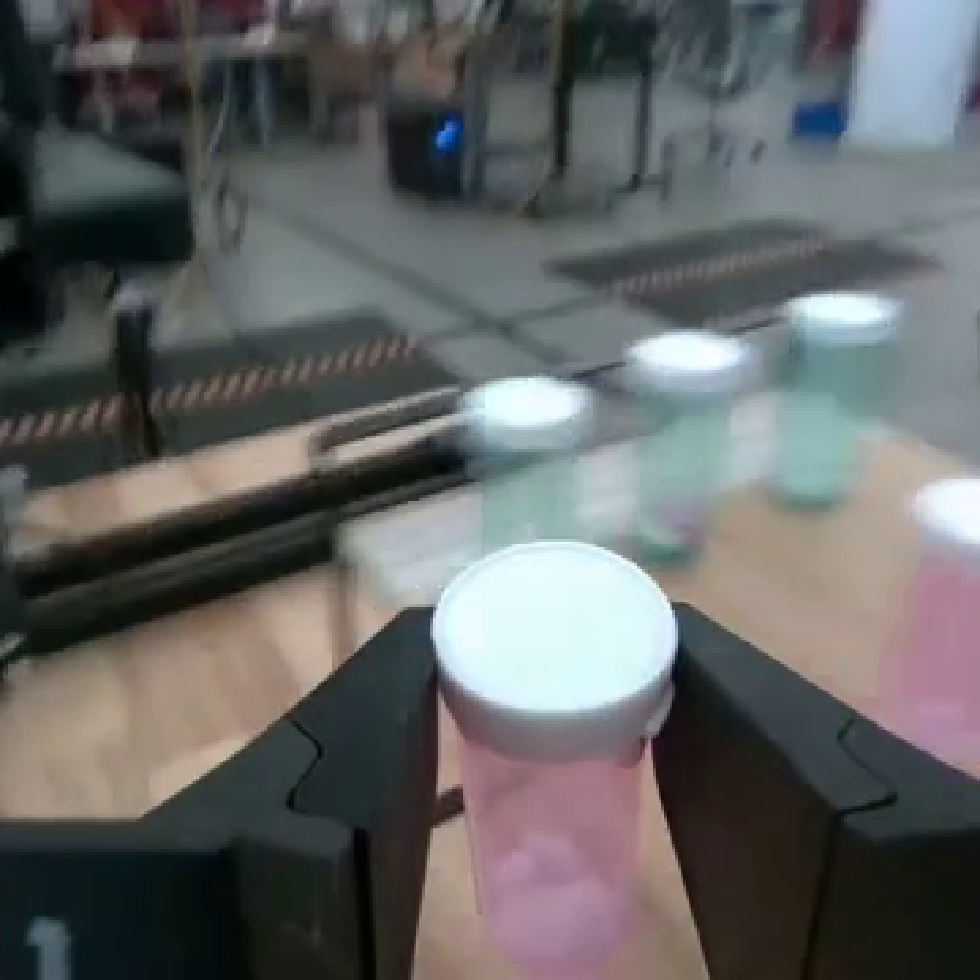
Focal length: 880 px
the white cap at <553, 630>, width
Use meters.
I'd estimate 0.025 m.
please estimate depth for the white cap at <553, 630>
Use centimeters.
Depth: 9.3 cm.
